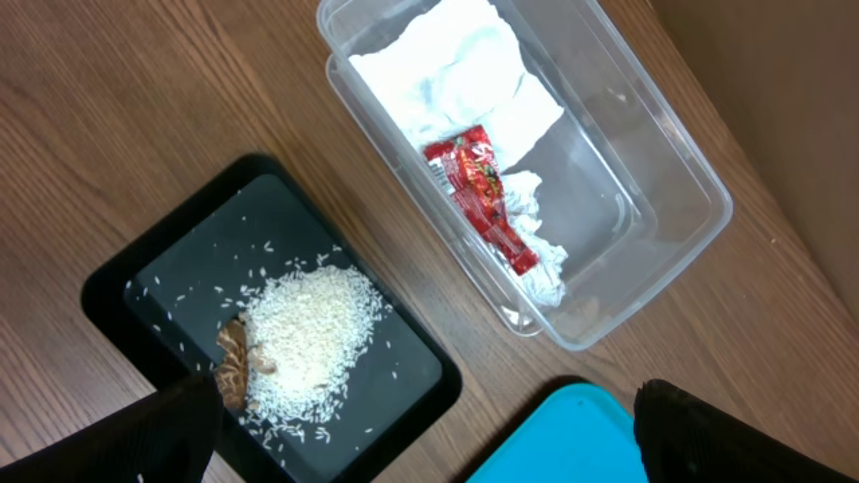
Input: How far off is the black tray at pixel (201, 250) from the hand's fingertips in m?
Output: 0.346
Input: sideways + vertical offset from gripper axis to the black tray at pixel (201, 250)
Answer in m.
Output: left: 0.200, down: 0.099
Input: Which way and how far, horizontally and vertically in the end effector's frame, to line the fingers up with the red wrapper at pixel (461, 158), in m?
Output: right: 0.025, down: 0.028
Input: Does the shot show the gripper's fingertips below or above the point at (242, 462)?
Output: above
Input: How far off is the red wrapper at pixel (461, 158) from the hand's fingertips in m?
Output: 0.302
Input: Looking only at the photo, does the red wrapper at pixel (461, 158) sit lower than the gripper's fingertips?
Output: no
